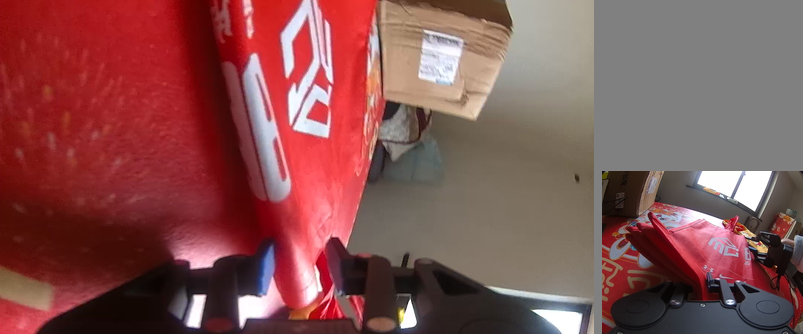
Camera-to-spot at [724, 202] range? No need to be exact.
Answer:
roughly 132 centimeters
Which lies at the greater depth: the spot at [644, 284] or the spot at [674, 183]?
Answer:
the spot at [674, 183]
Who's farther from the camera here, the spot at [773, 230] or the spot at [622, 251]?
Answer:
the spot at [773, 230]
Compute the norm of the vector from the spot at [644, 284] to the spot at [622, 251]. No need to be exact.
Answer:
roughly 10 centimeters
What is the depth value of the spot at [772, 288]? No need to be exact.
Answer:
roughly 22 centimeters
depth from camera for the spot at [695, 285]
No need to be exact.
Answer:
roughly 9 centimeters
